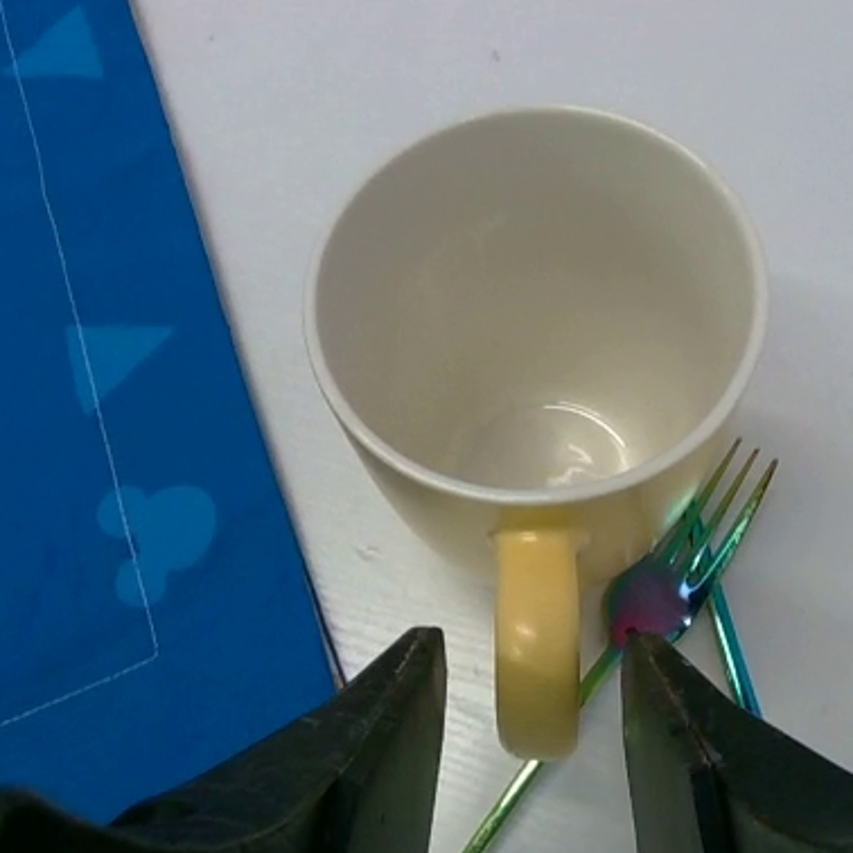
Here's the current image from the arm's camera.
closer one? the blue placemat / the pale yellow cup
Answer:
pale yellow cup
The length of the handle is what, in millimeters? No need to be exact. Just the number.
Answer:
39
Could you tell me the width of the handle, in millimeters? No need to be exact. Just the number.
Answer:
14
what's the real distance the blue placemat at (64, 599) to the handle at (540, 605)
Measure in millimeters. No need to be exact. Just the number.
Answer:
159
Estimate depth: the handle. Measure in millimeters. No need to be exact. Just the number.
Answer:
145
